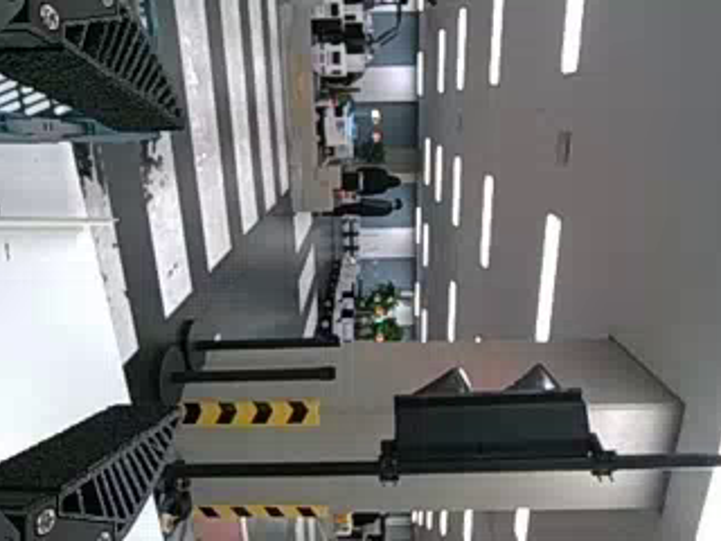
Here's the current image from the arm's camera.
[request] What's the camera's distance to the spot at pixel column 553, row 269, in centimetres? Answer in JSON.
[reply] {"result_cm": 422.9}
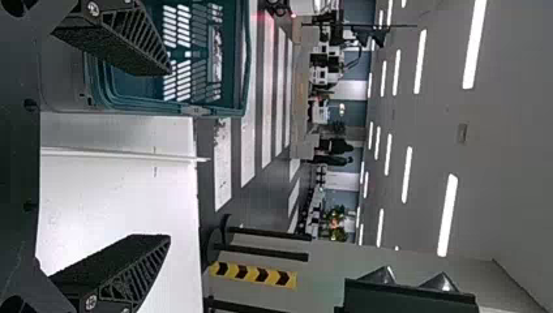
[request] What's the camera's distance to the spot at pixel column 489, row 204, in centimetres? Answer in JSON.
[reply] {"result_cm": 293.5}
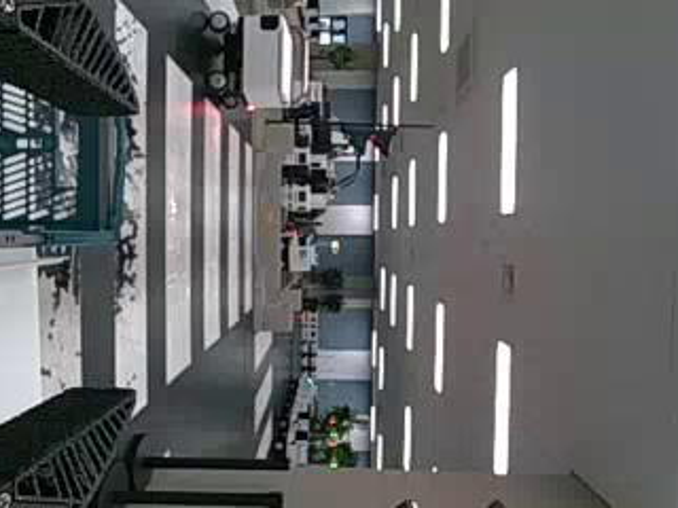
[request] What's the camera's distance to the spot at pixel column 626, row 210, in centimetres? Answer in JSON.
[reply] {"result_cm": 252.0}
